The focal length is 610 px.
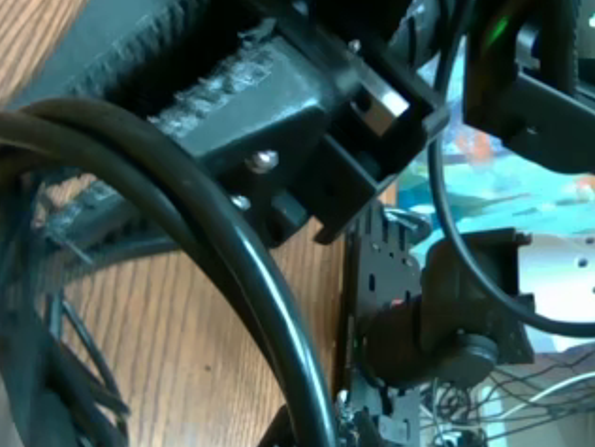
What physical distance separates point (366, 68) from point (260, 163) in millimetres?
38

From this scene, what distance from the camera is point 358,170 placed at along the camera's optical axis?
170 mm

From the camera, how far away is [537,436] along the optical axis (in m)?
1.859

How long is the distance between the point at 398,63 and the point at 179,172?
3.52 inches

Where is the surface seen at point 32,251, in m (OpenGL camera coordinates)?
(-0.049, -0.005, -0.118)

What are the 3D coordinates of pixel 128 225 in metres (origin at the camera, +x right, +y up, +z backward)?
(-0.036, 0.000, -0.135)

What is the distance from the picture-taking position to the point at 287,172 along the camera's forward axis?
0.155 meters

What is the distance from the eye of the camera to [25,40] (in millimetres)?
451

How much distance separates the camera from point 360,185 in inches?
6.84

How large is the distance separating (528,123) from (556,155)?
21mm

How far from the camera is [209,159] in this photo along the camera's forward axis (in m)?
0.130

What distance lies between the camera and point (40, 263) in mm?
123

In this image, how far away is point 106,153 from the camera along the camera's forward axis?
86 mm

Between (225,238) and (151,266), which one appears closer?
(225,238)

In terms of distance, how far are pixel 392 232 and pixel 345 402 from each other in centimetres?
17.2

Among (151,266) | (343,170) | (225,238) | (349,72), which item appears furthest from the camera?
(151,266)

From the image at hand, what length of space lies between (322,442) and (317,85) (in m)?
0.087

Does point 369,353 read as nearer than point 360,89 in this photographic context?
No

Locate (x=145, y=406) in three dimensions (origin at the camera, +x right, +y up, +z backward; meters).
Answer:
(-0.095, -0.115, -0.390)

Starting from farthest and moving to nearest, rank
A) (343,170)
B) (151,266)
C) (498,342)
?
1. (151,266)
2. (498,342)
3. (343,170)

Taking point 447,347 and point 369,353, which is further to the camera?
point 369,353

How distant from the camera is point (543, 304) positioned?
354 millimetres

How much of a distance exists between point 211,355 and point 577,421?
1.942 metres
